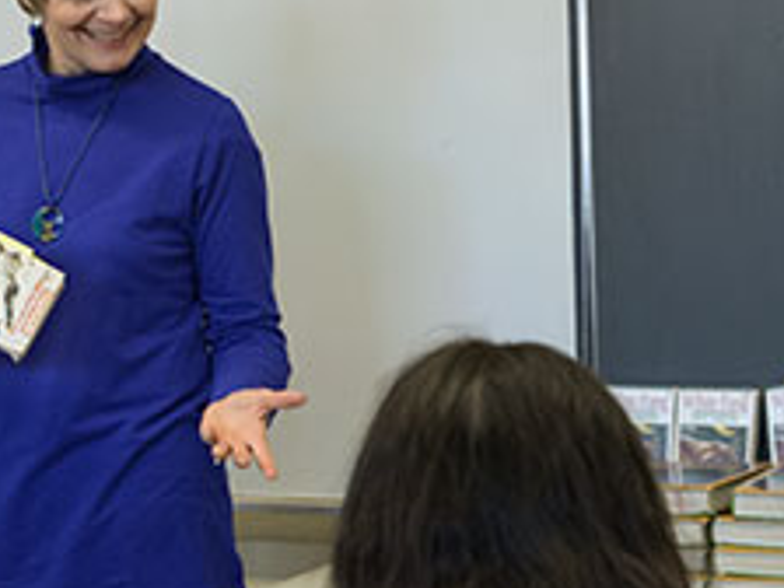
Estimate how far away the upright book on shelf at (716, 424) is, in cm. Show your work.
Endpoints: (673, 430), (759, 430)
Real size ≈ 11.6 cm
Apparent size = 759 - 673 = 86 px
Focal length ≈ 2170 px
Distance = focal length · real size / apparent size = 2170 · 11.6 / 86 = 292.7 cm
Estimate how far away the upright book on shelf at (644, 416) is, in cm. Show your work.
Endpoints: (659, 386), (659, 468)
Real size ≈ 11.3 cm
Apparent size = 468 - 386 = 82 px
Distance = focal length · real size / apparent size = 2170 · 11.3 / 82 = 299.0 cm
